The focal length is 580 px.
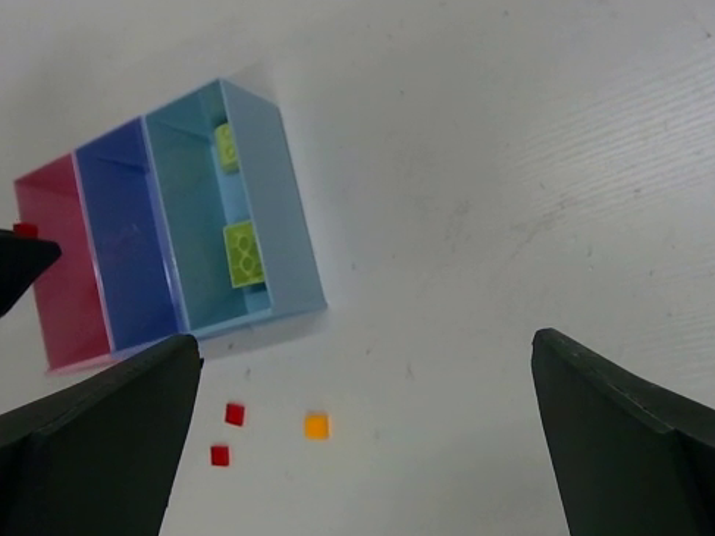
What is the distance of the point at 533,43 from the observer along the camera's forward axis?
376mm

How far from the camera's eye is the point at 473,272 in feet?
1.286

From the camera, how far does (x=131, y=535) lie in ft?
0.368

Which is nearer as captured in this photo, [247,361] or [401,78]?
[401,78]

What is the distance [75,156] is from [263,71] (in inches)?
6.30

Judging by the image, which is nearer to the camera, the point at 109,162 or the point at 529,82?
the point at 529,82

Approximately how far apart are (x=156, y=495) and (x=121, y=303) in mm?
360

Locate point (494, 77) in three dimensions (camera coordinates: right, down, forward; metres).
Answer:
(0.092, -0.129, 0.387)

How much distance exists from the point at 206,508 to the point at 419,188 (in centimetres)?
31.9

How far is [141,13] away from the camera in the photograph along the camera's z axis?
0.526 meters

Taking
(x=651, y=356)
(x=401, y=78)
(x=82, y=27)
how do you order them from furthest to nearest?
(x=82, y=27), (x=401, y=78), (x=651, y=356)

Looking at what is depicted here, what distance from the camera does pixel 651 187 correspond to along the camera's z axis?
0.344m

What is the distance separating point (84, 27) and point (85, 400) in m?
0.563

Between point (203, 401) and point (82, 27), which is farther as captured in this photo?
point (82, 27)

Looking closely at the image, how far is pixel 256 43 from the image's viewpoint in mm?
472

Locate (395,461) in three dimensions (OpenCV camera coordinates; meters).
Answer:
(0.028, 0.139, 0.416)

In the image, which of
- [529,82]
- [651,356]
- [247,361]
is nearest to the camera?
[651,356]

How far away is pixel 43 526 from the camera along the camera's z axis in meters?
0.085

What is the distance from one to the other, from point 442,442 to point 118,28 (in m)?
0.461

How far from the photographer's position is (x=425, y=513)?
1.331ft

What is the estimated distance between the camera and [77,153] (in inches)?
18.02

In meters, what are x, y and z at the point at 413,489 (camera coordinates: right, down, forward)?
(0.040, 0.158, 0.410)

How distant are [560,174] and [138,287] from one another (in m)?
0.334
